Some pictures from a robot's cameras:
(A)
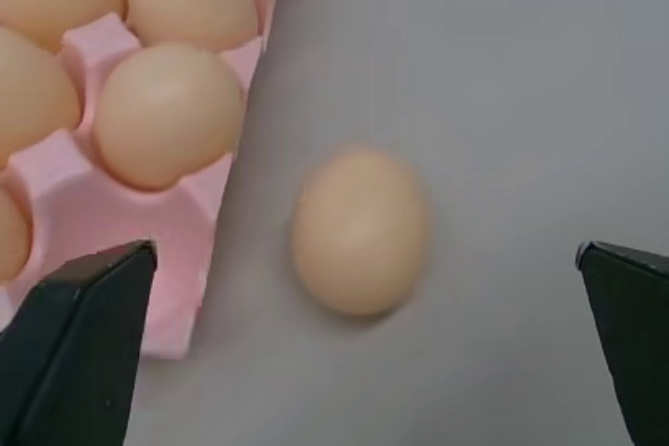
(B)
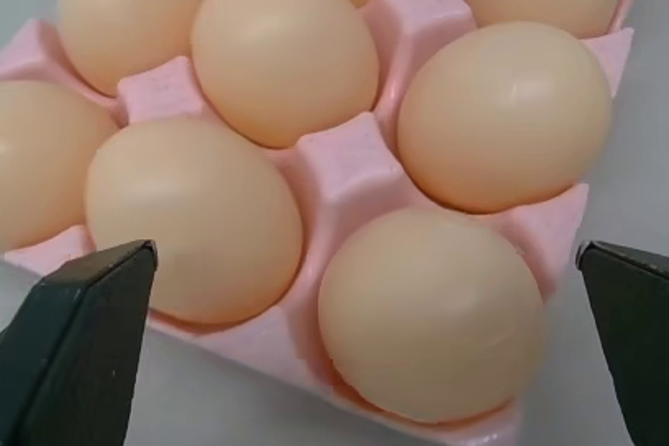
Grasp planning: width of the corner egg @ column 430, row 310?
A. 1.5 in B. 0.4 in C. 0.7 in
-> A.
